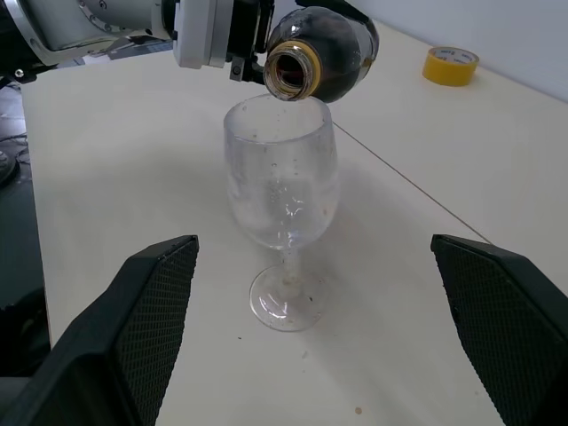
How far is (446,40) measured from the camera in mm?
691

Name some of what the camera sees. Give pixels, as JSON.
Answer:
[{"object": "clear wine glass", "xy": [282, 204]}]

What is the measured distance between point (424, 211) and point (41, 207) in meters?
0.41

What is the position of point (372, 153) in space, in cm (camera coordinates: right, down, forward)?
(11.9, -7.7, 45.2)

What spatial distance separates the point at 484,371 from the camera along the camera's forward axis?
0.08 meters

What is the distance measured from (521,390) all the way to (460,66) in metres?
0.62

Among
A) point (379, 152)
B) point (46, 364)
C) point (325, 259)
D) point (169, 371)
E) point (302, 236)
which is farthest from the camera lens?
point (379, 152)

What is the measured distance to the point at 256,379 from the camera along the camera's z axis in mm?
252

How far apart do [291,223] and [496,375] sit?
0.13m

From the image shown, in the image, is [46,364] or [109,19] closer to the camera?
[46,364]

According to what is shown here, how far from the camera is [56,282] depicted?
311 mm

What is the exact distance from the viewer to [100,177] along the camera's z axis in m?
0.41

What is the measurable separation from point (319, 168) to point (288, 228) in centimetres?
4.1

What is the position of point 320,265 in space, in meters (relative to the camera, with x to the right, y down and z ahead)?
(0.037, 0.048, 0.323)

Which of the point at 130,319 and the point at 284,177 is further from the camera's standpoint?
the point at 284,177

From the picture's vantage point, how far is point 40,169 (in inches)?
16.46

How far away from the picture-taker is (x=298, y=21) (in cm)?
17.6

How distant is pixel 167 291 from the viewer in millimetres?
78
